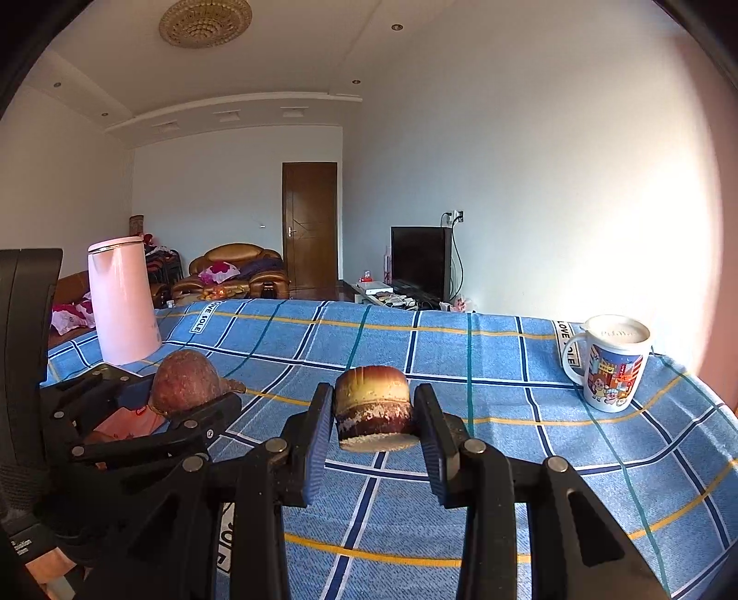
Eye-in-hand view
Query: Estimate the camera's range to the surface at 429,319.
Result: around 40.7 centimetres
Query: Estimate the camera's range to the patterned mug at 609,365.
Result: around 22.6 centimetres
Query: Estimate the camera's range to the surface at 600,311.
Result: around 83.8 centimetres
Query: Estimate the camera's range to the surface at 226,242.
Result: around 377.0 centimetres
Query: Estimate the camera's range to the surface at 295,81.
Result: around 241.2 centimetres
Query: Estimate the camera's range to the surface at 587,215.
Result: around 82.0 centimetres
